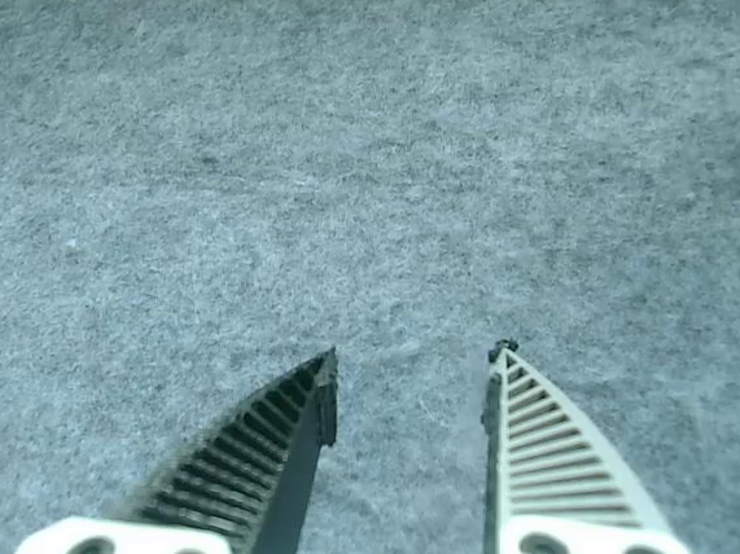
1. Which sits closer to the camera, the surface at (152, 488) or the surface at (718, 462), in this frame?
The surface at (152, 488)
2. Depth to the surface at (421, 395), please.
0.166 meters
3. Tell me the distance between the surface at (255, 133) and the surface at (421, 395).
0.118 meters
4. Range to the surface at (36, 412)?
0.188 meters
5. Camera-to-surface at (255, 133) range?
0.220 meters
